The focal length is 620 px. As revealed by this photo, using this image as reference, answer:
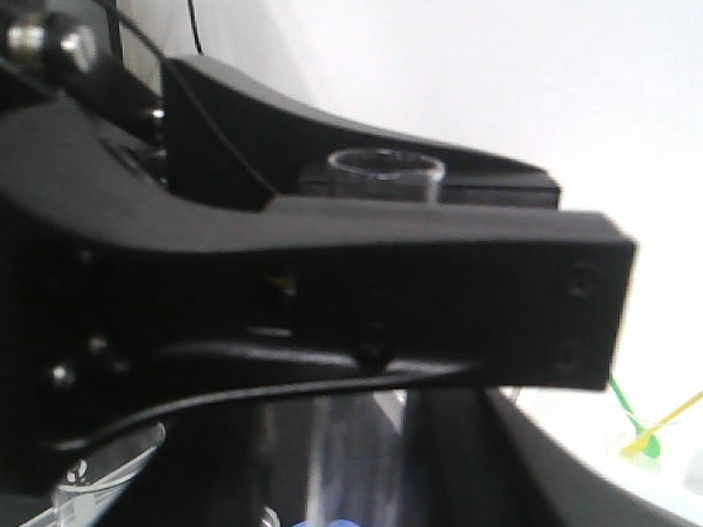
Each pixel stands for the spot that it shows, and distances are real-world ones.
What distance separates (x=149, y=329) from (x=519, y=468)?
0.050 m

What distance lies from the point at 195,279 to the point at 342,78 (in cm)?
77.4

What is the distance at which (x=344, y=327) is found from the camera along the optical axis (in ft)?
0.258

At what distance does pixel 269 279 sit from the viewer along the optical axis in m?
0.076

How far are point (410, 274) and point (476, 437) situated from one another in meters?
0.030

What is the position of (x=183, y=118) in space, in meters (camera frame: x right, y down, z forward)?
(-0.039, -0.034, 0.145)

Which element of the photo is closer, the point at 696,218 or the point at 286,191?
the point at 286,191

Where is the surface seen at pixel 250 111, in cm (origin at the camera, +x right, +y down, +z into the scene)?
(-2.3, -3.4, 14.1)

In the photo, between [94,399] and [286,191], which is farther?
[286,191]

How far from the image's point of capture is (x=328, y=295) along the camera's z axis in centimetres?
7.7

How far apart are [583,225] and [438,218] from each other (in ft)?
0.056

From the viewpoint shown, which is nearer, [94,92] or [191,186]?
[94,92]

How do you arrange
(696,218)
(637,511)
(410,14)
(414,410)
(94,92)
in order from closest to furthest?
(637,511) < (414,410) < (94,92) < (696,218) < (410,14)

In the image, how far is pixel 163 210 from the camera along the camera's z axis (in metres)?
0.083

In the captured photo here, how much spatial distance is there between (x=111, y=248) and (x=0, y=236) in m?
0.014

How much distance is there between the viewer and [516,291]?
0.246 feet

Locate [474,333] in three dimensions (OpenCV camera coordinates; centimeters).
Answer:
(1.5, 0.9, 7.8)

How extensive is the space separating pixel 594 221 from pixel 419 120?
695 mm

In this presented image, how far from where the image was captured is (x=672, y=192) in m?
0.589

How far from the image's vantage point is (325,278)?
0.249ft

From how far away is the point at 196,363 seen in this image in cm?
8.0

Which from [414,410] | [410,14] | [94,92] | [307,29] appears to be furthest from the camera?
[307,29]

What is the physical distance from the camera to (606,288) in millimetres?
74
